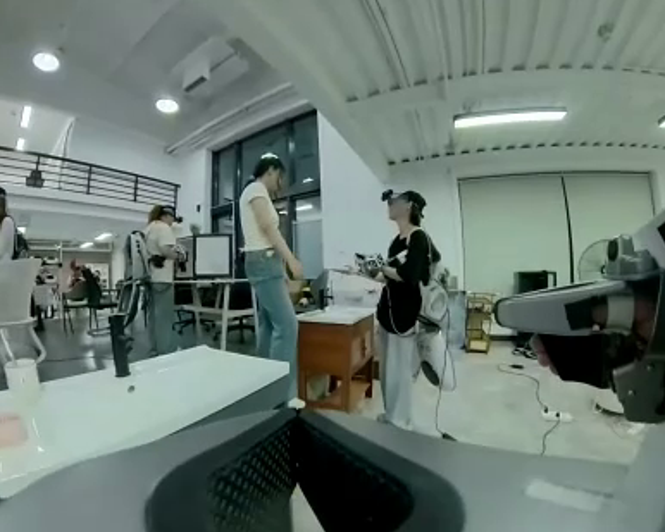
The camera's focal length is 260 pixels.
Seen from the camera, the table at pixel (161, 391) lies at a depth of 0.5 m.
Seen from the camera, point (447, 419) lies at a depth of 1.6 m.
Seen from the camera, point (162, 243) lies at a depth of 2.0 m.
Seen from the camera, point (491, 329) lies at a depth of 3.6 m.
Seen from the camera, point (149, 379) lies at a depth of 0.5 m.
